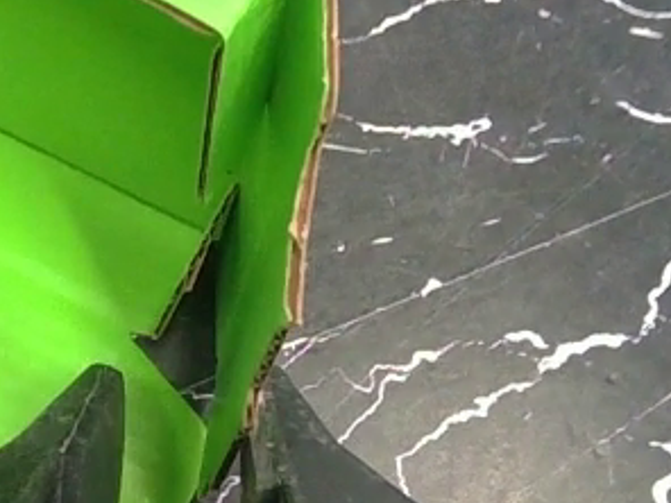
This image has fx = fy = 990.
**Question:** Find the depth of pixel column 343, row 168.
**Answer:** Approx. 19.4 cm

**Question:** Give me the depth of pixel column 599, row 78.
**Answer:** Approx. 21.7 cm

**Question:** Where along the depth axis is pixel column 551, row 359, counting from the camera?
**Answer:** Approx. 18.7 cm

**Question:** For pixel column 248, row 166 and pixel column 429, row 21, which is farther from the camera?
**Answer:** Pixel column 429, row 21

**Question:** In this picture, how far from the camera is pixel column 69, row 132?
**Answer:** Approx. 16.6 cm

